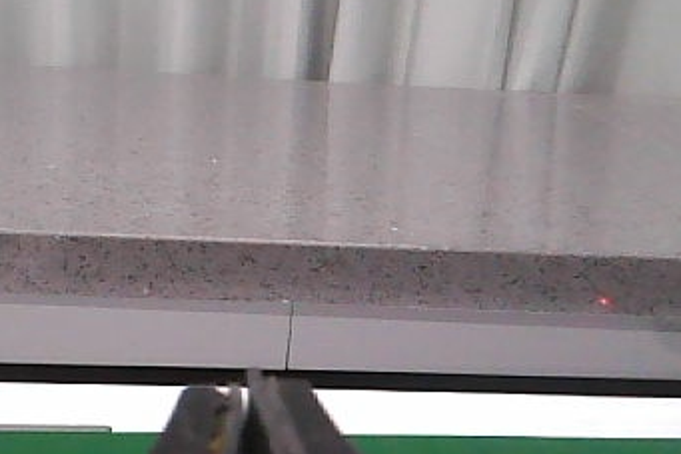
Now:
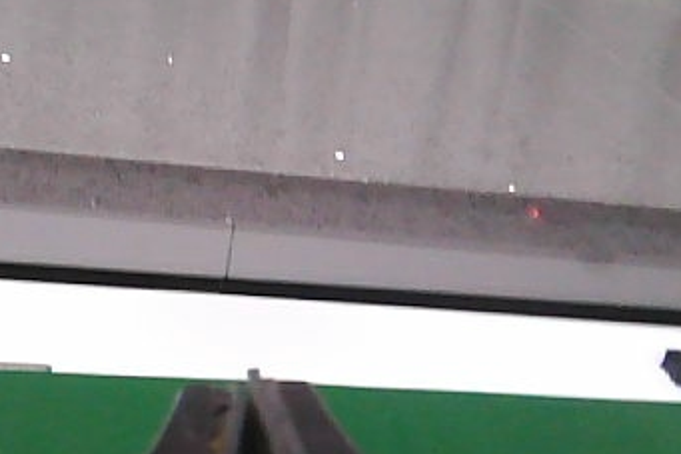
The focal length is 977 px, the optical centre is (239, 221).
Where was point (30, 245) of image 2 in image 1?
[82, 340]
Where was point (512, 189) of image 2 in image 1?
[579, 250]
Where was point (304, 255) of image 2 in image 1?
[367, 336]
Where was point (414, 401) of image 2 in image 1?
[507, 449]
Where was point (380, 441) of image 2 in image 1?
out of view
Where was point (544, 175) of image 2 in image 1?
[611, 239]
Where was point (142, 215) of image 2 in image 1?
[196, 300]
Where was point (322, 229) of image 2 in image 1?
[384, 305]
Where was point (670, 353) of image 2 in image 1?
out of view
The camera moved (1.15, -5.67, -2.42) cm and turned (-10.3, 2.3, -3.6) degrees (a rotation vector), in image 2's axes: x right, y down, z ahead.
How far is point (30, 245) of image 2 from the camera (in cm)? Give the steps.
In image 1: (82, 340)
Lens distortion: small
With the camera's turn undone = (82, 340) rotated by (10.3, -2.3, 3.6) degrees = (41, 153)
Parallax in y = 153 - 245 = -92 px
Pixels from centre = 153 - 221 = -68 px
Depth = (focal length * move down - pixels from centre * move ahead) / parallax = (977 * (-5.67) - (-68) * (-2.42)) / (-92) = (-5539.59 - 164.56) / (-92) = -5704.15 / (-92) = 62.0 cm
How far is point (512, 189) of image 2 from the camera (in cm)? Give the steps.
In image 1: (579, 250)
Lens distortion: small
With the camera's turn undone = (579, 250) rotated by (10.3, -2.3, 3.6) degrees = (541, 94)
Parallax in y = 94 - 189 = -95 px
Pixels from centre = 94 - 221 = -127 px
Depth = (focal length * move down - pixels from centre * move ahead) / parallax = (977 * (-5.67) - (-127) * (-2.42)) / (-95) = (-5539.59 - 307.34) / (-95) = -5846.93 / (-95) = 61.5 cm
